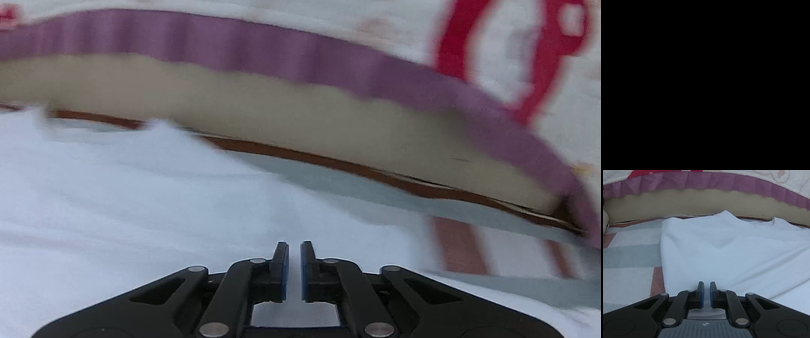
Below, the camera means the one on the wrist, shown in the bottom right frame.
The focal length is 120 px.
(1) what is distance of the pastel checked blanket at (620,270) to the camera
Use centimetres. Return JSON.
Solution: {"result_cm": 18.3}
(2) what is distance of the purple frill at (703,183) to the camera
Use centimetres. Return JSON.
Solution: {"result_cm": 27.7}
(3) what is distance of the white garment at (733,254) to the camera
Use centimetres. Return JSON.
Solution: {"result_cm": 21.4}
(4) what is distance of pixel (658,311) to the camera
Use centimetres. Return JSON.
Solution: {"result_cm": 7.3}
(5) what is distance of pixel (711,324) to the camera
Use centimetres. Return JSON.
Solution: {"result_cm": 6.0}
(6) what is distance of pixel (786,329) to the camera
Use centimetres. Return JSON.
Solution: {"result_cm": 4.7}
